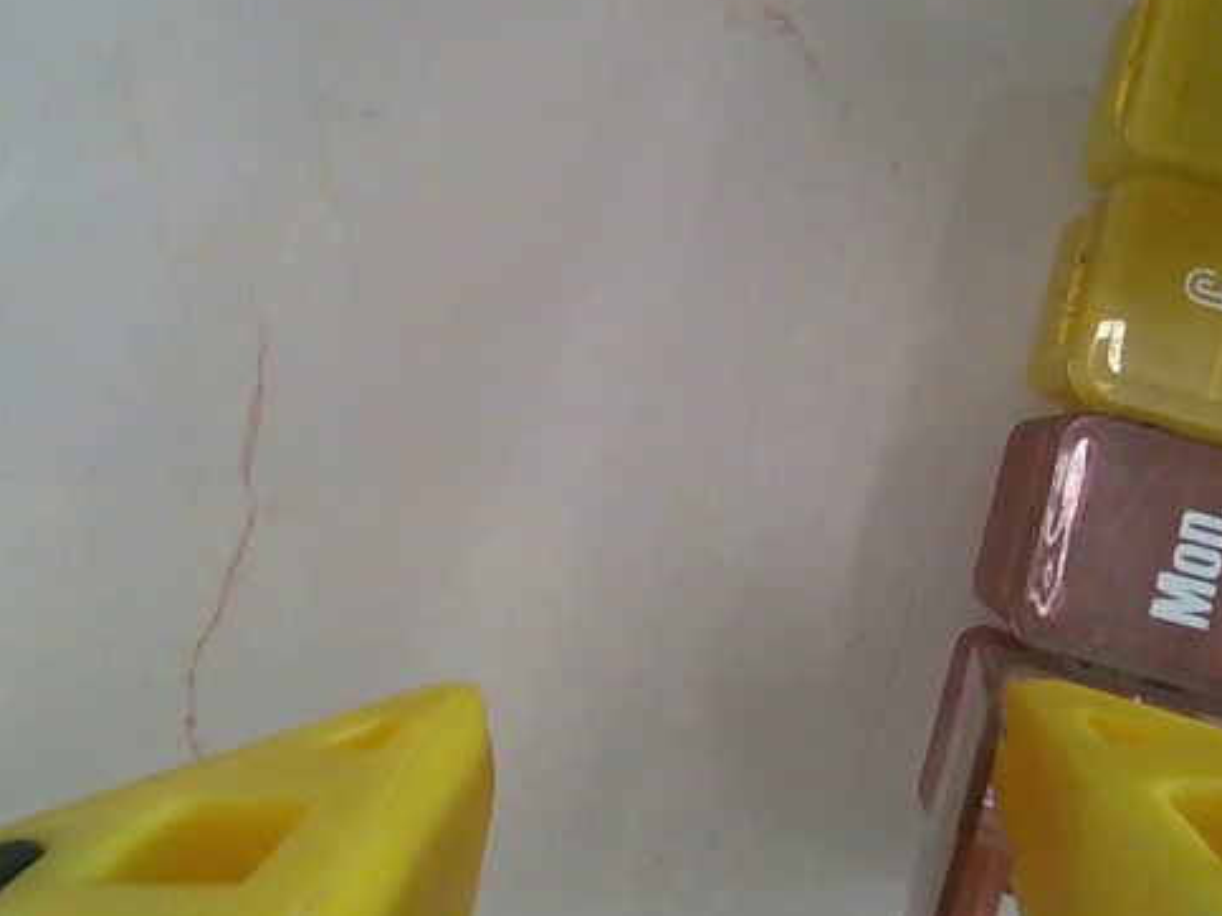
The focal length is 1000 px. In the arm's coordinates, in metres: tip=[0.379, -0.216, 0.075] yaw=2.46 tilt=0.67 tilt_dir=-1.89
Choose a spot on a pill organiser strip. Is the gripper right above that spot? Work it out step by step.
Pill organiser strip: pixel (1192, 454)
Going straight down, the gripper lands at: (846, 659)
Error right in the picture ≈ 0.046 m
Error up in the picture ≈ 0.027 m
Picture right, in the arm's axes = (cos(yaw), sin(yaw)) = (cos(2.46), sin(2.46)) = (-0.777, 0.630)
Picture up, in the arm's axes = (-sin(yaw), cos(yaw)) = (-0.630, -0.777)
Move = error right × picture right + error up × picture up = 0.046 × (-0.777, 0.630) + 0.027 × (-0.630, -0.777) = (-0.053, 0.008) m
New position = tip + move = (0.379, -0.216) + (-0.053, 0.008) = (0.326, -0.208) m
Length of the move = √((-0.053)² + 0.008²) = 0.054 m
Lined up (within 0.02 m)? 0.054 ≥ 0.02, so no
